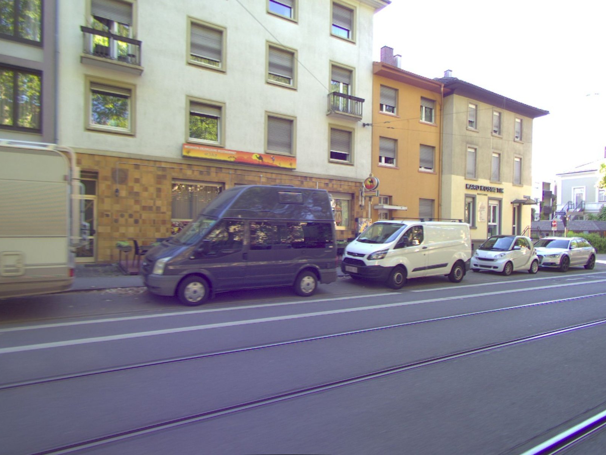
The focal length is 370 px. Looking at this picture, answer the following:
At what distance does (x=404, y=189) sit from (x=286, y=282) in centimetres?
1450

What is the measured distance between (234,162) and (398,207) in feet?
31.2

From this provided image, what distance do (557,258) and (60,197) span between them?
62.0 ft

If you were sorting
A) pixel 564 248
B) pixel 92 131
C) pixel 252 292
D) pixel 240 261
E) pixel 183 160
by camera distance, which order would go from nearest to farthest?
pixel 240 261 < pixel 252 292 < pixel 92 131 < pixel 183 160 < pixel 564 248

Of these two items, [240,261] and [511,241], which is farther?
[511,241]

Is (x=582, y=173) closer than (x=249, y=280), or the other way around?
(x=249, y=280)

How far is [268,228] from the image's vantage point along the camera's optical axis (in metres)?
8.84

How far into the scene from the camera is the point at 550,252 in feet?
55.8

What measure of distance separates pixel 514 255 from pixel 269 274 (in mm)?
11365

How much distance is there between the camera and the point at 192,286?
7925 mm

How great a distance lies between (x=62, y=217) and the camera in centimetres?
642

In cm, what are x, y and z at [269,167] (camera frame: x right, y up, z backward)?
(-153, 262, -1701)

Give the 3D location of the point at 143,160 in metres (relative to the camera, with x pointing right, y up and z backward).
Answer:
(-6.11, 2.44, -14.07)

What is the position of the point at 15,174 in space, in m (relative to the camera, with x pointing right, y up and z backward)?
(-4.81, 0.84, -6.07)

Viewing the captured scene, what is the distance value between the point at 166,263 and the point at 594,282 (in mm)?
12995

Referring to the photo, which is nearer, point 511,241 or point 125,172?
point 125,172

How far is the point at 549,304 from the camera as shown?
8.10 meters

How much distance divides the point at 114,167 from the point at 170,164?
2.00m

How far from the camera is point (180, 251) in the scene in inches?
307

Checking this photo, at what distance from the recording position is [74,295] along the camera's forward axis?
821 cm

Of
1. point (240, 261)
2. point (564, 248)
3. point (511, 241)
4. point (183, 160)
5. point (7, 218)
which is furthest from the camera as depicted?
point (564, 248)

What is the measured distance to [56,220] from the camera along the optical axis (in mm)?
6426

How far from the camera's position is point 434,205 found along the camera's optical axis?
23.4 m
